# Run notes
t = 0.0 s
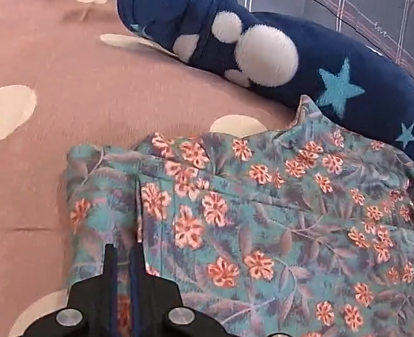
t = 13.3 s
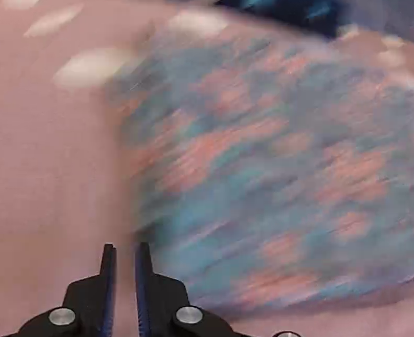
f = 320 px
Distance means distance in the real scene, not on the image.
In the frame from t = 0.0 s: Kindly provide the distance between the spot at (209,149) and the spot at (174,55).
Approximately 159 mm

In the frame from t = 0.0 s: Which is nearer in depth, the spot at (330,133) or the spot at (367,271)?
The spot at (367,271)

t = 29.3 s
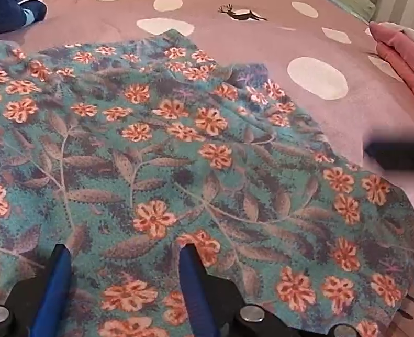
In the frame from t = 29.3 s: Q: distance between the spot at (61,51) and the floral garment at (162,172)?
Approximately 156 mm

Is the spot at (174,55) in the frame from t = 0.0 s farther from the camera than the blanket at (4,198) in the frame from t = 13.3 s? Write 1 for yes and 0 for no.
1

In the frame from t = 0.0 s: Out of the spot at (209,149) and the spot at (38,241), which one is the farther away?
The spot at (209,149)

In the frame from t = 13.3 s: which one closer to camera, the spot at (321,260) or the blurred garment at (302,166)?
The spot at (321,260)

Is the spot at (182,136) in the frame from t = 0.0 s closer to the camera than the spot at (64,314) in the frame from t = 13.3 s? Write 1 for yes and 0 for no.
0

